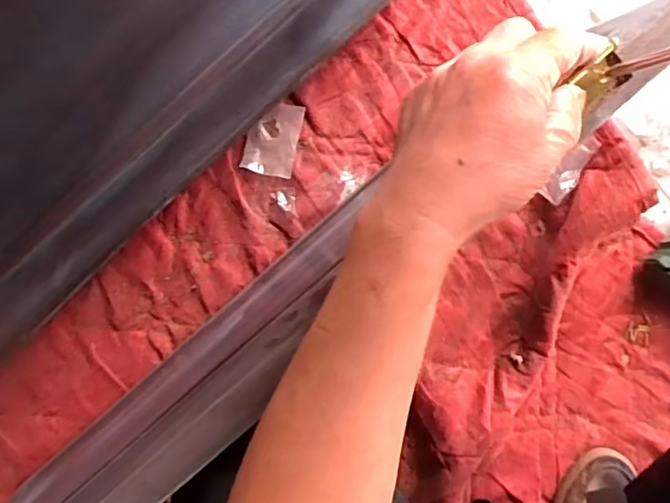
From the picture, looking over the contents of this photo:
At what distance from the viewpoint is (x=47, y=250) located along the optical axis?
0.591 m

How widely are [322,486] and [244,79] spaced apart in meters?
0.432

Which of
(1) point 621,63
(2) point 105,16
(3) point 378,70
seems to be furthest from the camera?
(3) point 378,70

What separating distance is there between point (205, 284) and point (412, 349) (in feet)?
1.329

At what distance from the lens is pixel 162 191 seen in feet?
1.924

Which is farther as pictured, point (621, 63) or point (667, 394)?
point (667, 394)

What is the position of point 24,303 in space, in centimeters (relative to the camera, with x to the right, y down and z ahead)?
(-32.8, 5.5, 60.7)

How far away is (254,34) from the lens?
0.589m

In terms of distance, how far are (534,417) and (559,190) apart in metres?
0.261

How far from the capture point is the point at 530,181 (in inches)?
11.12

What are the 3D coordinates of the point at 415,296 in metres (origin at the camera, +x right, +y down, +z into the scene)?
(0.039, 0.022, 0.279)

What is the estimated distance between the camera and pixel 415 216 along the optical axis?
0.905 feet

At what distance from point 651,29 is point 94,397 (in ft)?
2.084

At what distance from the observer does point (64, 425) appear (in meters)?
0.677

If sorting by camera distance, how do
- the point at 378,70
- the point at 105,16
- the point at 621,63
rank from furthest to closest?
the point at 378,70 → the point at 105,16 → the point at 621,63

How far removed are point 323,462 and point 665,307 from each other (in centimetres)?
53.5

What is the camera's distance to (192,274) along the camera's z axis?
0.647 meters

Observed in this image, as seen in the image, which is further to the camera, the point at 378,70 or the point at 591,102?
the point at 378,70

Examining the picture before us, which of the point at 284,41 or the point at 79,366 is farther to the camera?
the point at 79,366

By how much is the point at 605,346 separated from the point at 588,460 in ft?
0.431

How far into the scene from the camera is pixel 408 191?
280 mm

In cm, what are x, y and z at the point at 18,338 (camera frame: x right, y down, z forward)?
(-34.4, 9.4, 62.5)

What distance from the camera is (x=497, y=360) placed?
0.653 meters
